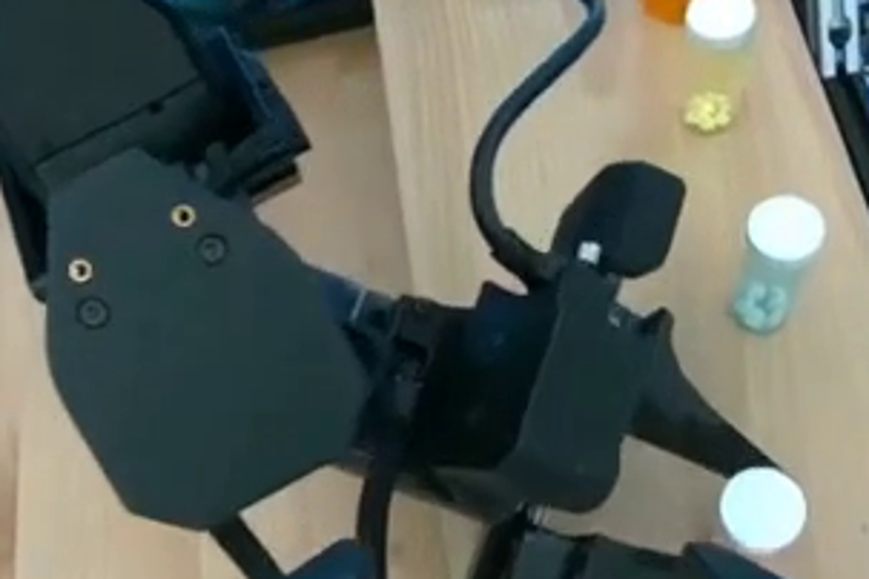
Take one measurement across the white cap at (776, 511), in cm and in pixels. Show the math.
Actual size ~ 2.7 cm
Endpoints: (721, 511), (807, 511)
Size in pixels = 807 - 721 = 86 px
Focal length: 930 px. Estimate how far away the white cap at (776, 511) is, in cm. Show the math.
Distance = focal length * actual size / size in pixels = 930 * 2.7 / 86 = 29.2 cm
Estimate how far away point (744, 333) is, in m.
0.381
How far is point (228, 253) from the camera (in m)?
0.196
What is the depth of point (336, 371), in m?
0.200
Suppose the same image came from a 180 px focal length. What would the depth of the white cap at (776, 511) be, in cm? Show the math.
Distance = focal length * actual size / size in pixels = 180 * 2.7 / 86 = 5.7 cm
